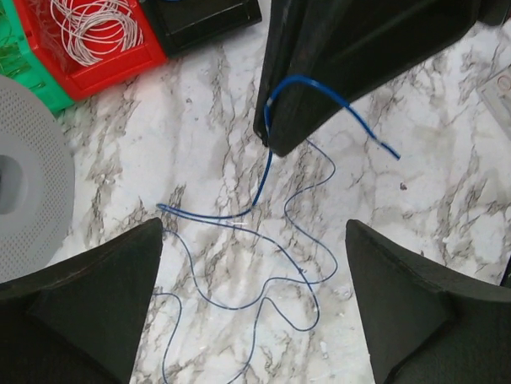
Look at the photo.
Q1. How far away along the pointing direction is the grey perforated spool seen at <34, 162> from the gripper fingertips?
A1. That'd be 15.3 centimetres.

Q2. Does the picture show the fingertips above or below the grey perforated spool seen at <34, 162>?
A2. In the picture, the fingertips are below the grey perforated spool seen at <34, 162>.

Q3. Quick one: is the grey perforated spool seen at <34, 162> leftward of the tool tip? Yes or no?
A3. Yes

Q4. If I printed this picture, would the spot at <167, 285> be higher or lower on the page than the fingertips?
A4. In the picture, the spot at <167, 285> appears lower than the fingertips.

